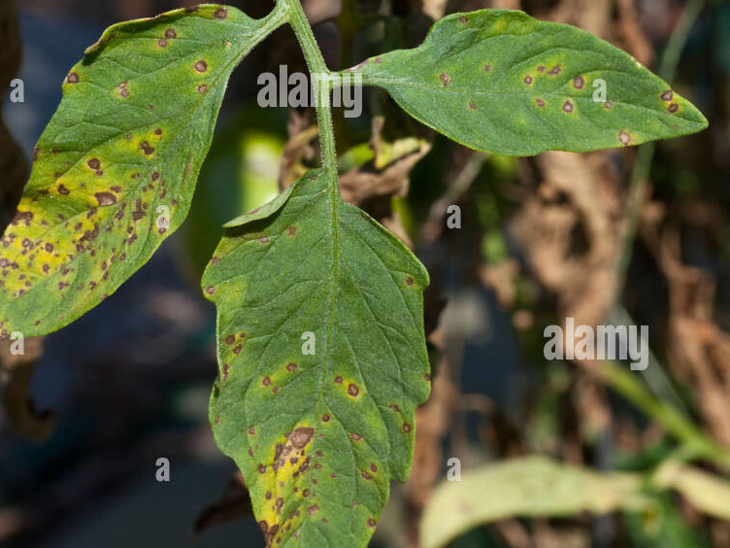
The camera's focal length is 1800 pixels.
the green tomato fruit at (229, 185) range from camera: 0.449 m
